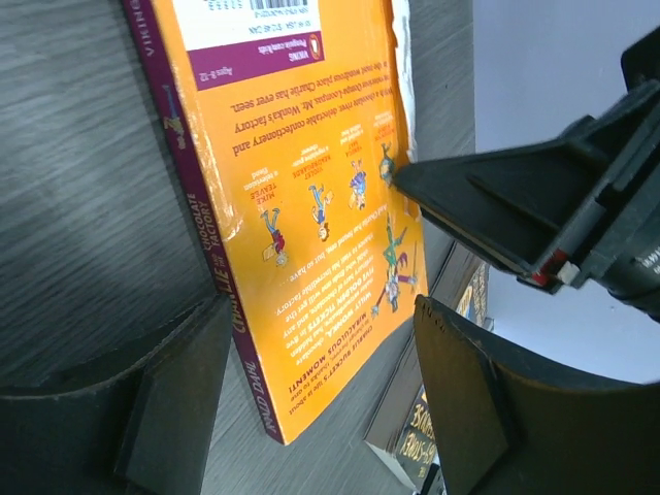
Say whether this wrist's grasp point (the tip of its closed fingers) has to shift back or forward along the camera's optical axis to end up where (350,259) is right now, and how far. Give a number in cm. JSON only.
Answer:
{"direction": "forward", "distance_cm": 3.9}

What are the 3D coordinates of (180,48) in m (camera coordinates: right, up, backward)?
(-0.040, 0.053, -0.106)

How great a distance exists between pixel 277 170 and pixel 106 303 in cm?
6.8

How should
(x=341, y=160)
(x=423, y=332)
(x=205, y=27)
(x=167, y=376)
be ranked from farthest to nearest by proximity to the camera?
1. (x=341, y=160)
2. (x=423, y=332)
3. (x=205, y=27)
4. (x=167, y=376)

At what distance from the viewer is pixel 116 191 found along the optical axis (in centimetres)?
11.2

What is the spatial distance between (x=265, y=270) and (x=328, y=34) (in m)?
0.090

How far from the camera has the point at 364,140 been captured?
0.180 meters

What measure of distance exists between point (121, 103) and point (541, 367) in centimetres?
12.0

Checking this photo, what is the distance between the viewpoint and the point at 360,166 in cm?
18.1

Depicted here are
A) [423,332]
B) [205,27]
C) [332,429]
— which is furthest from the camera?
[332,429]

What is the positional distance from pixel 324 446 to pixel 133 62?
0.214 metres

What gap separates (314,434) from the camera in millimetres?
224

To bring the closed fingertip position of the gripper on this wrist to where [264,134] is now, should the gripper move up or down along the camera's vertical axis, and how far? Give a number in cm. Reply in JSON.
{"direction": "up", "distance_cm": 5.6}

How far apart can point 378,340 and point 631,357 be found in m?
0.419

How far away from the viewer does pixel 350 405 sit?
0.252 metres

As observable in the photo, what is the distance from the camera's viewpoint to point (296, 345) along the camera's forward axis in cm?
16.9

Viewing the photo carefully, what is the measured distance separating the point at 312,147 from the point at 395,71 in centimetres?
6.9

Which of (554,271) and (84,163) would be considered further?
(554,271)

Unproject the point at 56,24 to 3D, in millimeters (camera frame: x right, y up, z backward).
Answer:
(-65, 53, -94)

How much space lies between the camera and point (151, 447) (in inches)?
3.12

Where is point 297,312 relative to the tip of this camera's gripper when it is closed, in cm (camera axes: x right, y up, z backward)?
(-1.0, -0.8, -1.6)

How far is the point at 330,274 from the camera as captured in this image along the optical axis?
0.585ft

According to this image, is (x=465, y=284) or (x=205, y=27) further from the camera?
(x=465, y=284)

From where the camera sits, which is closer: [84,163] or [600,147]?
[84,163]

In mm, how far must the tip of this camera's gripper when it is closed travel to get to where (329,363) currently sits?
55

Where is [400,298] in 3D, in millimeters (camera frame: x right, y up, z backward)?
(41, -29, -239)

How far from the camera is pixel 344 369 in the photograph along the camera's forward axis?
0.203 m
